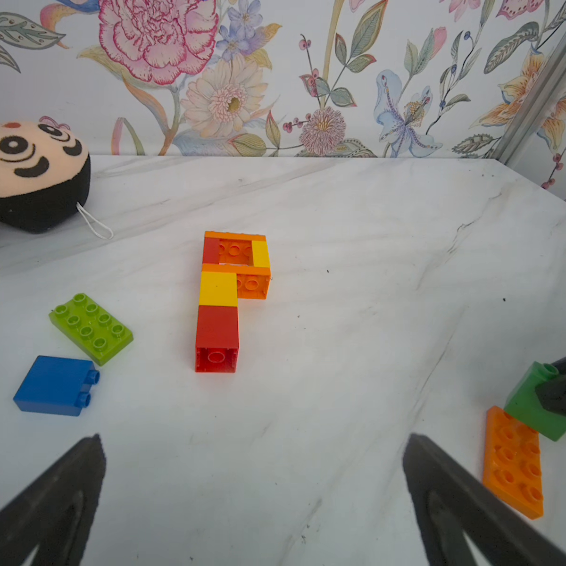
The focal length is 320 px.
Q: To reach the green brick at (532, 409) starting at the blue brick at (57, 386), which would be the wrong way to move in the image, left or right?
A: left
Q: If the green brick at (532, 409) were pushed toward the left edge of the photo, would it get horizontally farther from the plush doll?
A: no
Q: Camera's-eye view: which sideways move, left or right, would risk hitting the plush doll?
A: left
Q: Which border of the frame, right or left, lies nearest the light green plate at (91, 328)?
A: left
